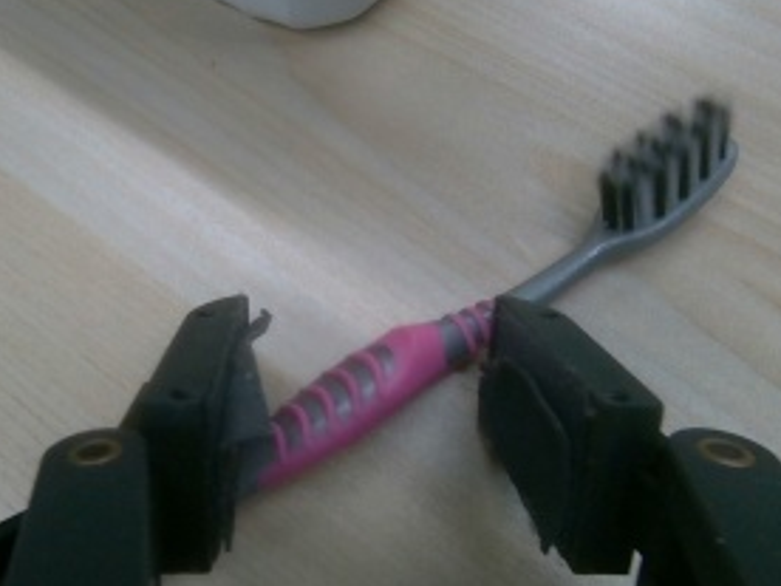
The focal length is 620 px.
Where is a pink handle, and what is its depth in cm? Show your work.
Position in the image: (383, 375)
Edges: (347, 357), (388, 415)
Span in the image = √((388 − 347)² + (415 − 357)²) = 71 px
Physical span ≈ 1.3 cm
Depth = focal length × physical span / span in the image = 620 × 1.3 / 71 = 11.4 cm
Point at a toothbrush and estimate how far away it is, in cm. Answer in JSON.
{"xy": [660, 176], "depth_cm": 11.8}
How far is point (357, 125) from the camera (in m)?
0.131
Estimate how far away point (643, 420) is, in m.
0.067
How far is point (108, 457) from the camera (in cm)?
6.5
